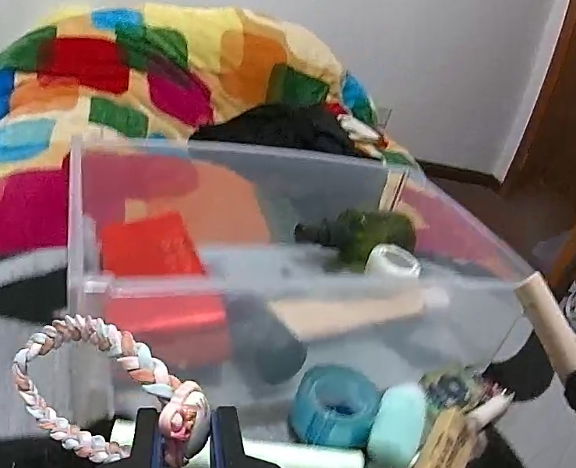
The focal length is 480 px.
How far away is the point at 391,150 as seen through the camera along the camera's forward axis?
96.3cm

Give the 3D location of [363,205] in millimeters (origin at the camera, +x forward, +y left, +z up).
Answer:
(378, -60, 23)

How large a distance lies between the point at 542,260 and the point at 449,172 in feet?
2.66

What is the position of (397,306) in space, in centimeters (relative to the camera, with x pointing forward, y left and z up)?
(21.5, -5.1, -3.2)

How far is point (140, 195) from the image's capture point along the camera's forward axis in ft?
1.00

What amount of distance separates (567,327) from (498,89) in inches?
95.21

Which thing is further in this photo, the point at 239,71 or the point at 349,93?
the point at 349,93

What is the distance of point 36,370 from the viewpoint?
193 mm

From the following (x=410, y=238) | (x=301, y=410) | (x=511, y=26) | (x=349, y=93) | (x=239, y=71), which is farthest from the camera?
(x=511, y=26)

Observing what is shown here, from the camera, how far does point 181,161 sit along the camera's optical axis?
0.31m

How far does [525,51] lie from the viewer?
7.046 ft

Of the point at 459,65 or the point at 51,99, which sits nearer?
the point at 51,99

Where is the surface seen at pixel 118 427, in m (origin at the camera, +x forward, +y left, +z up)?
(0.168, 0.065, -0.076)

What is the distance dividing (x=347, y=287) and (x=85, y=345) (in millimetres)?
106

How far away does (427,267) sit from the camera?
1.163 feet

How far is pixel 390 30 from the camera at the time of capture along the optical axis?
1.90 metres

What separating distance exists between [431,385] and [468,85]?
7.408 ft

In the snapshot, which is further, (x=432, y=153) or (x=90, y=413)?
(x=432, y=153)

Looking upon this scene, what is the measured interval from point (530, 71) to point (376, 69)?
3.157 feet

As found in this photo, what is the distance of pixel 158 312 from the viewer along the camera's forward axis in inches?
6.55

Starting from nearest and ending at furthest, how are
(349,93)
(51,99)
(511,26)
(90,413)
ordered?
(90,413) → (51,99) → (349,93) → (511,26)

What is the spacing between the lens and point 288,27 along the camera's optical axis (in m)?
0.96

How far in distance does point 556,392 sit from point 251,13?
87.7 cm
